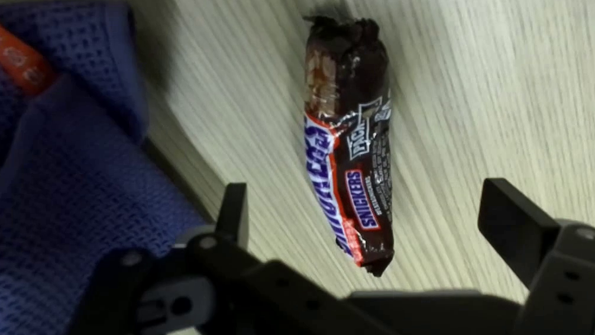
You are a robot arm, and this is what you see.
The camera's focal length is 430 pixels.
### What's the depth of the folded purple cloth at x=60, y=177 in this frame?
roughly 166 mm

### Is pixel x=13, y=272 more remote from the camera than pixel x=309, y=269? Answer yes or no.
no

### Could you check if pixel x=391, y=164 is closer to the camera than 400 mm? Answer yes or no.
yes

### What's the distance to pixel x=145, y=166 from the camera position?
roughly 186 mm

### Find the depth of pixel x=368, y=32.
roughly 150 mm

